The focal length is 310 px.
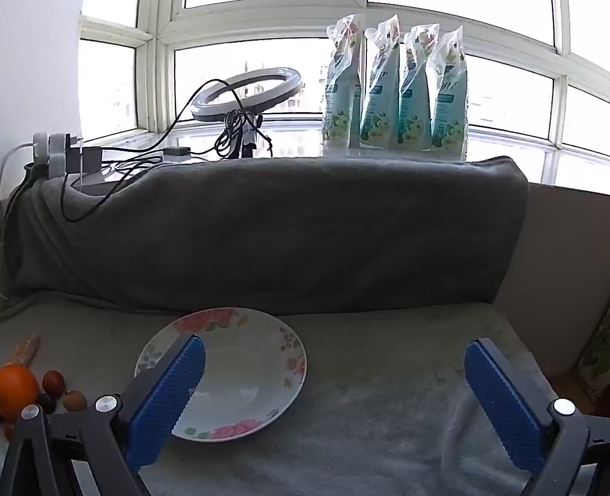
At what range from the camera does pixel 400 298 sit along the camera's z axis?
0.40 meters

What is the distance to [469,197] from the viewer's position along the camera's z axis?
0.33 m

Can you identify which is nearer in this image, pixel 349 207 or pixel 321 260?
pixel 349 207

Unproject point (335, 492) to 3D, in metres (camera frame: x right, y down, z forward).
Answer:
(0.019, 0.193, 0.192)

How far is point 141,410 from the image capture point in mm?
67

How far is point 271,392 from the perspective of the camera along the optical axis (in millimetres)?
279

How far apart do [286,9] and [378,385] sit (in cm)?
108.5

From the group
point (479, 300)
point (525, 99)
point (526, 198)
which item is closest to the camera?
point (526, 198)

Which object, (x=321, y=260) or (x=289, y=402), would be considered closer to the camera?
(x=289, y=402)

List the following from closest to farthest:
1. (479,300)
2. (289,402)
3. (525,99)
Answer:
(289,402) → (479,300) → (525,99)

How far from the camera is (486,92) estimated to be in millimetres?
965

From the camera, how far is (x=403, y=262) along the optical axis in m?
0.38

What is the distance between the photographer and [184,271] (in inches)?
14.67

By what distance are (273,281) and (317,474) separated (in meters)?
0.24

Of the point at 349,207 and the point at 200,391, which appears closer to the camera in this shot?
the point at 200,391

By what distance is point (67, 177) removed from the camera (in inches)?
13.43

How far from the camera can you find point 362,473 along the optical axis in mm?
206

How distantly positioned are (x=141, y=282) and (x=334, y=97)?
39.9 centimetres

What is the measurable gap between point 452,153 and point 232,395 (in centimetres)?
48.9

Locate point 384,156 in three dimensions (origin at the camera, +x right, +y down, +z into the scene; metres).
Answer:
(0.117, -0.138, 0.445)

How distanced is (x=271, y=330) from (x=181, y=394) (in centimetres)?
25.9

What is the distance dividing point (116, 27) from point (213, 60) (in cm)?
41.8

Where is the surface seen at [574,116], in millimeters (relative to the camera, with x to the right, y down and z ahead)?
(1189, -602, 921)
